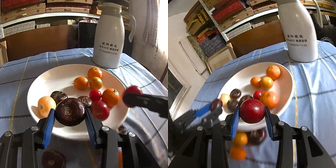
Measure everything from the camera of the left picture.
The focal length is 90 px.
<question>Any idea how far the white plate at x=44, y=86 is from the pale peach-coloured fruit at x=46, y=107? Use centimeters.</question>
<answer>10.2</answer>
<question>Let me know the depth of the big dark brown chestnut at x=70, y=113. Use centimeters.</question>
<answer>10.9</answer>
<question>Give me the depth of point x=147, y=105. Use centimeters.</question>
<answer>10.3</answer>
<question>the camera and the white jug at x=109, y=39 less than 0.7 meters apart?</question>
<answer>Yes</answer>
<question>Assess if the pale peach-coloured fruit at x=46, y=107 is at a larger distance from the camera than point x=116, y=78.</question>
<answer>No</answer>
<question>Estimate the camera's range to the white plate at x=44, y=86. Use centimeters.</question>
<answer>24.3</answer>
